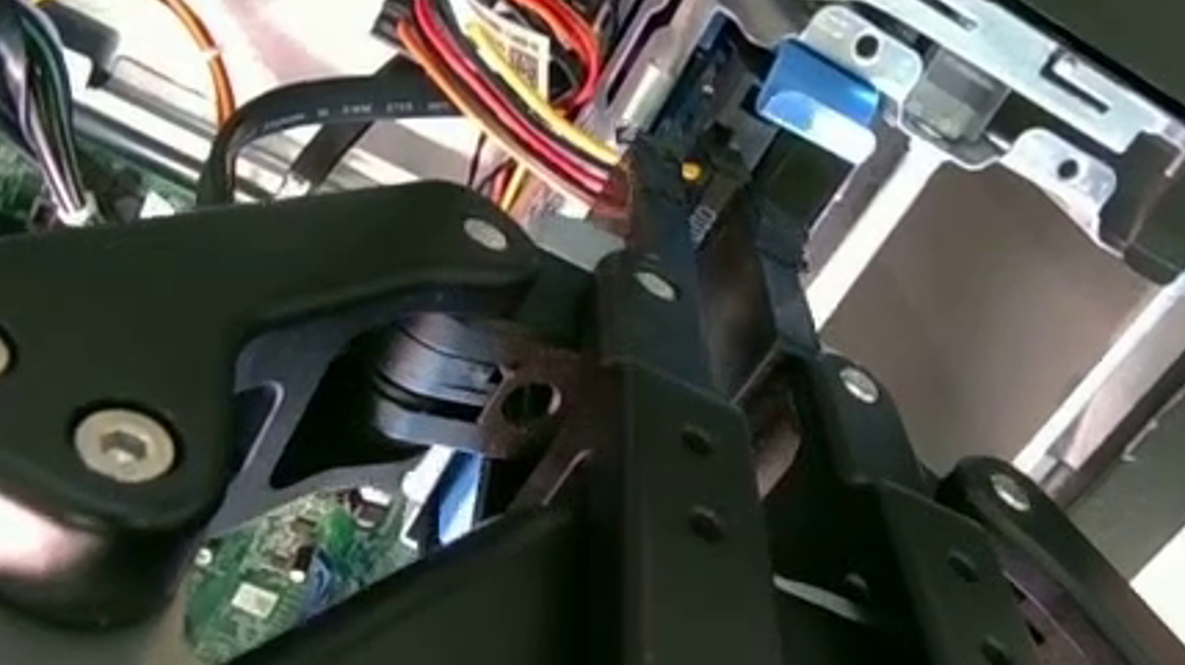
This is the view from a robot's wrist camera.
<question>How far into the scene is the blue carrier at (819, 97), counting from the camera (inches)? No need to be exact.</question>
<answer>6 in</answer>
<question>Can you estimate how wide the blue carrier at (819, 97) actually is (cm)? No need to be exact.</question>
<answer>1 cm</answer>
